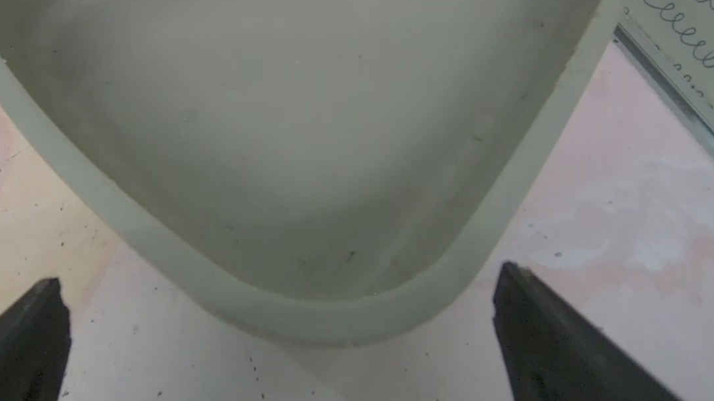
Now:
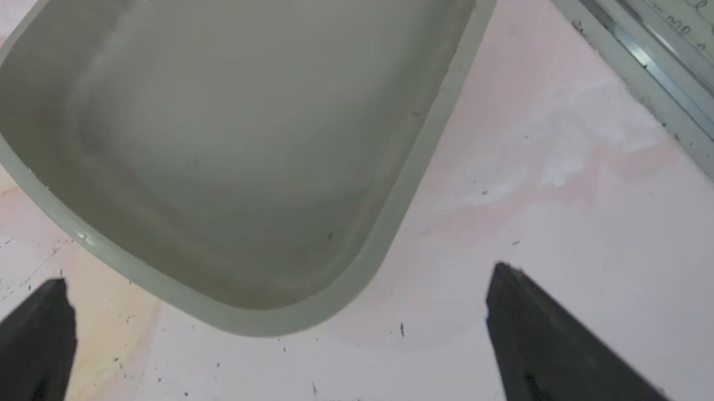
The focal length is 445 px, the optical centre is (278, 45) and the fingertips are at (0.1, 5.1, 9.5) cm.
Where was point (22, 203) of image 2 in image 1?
out of view
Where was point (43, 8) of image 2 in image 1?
out of view
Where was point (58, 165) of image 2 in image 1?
[22, 69]
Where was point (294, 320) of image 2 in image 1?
[317, 323]
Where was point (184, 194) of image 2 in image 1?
[166, 153]
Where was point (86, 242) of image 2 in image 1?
[51, 157]
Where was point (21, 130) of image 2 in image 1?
out of view
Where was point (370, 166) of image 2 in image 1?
[415, 184]
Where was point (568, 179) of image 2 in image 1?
[664, 265]
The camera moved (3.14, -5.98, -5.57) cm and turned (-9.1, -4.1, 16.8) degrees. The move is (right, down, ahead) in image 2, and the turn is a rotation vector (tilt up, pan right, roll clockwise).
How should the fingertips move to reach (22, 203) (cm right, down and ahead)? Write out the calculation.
In image 1: out of view, so can't triangulate
Depth by eye ≈ 29.1 cm
Right of the camera ≈ -16.8 cm
Down from the camera ≈ 9.7 cm
From the fingertips = (right, down, depth) - fingertips = (-16.8, 9.7, 29.1) - (0.1, 5.1, 9.5) = (-16.9, 4.6, 19.6) cm
Would the fingertips close on that exact spot? no
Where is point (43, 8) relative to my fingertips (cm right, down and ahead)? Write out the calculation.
In image 1: out of view, so can't triangulate
Depth by eye ≈ 29.1 cm
Right of the camera ≈ -15.4 cm
Down from the camera ≈ -2.2 cm
From the fingertips = (right, down, depth) - fingertips = (-15.4, -2.2, 29.1) - (0.1, 5.1, 9.5) = (-15.5, -7.3, 19.6) cm
Would the fingertips close on that exact spot? no
